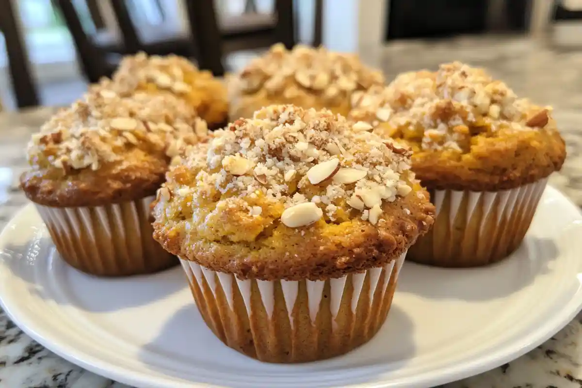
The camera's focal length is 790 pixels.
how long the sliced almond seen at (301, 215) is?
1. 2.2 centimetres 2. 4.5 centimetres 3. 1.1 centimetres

3.

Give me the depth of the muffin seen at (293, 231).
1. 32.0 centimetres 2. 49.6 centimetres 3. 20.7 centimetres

3.

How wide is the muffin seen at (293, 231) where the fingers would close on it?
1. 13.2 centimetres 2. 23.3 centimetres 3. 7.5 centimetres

3.

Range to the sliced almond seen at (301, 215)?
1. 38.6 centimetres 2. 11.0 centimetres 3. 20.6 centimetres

3.

